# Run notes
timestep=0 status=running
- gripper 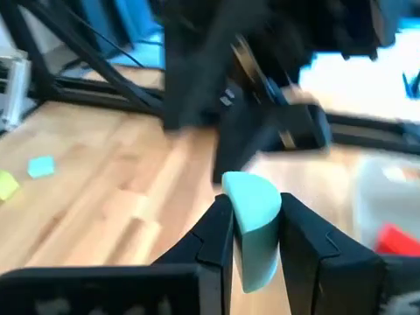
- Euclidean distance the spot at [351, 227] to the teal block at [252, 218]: 32.6 cm
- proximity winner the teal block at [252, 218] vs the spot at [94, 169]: the teal block at [252, 218]
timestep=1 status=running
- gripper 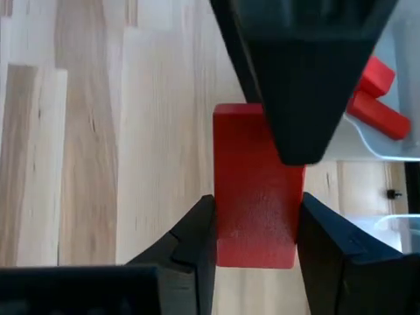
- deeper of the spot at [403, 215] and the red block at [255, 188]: the spot at [403, 215]
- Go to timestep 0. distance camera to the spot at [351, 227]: 35.8 cm
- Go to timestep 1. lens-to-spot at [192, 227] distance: 7.9 cm
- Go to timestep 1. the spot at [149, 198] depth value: 25.3 cm
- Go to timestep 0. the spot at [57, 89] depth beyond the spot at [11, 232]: 22.4 cm
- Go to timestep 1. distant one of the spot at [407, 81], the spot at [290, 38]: the spot at [407, 81]
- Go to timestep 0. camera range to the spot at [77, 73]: 67.7 cm
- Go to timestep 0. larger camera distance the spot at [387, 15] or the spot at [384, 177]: the spot at [384, 177]
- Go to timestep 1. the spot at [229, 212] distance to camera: 9.7 cm
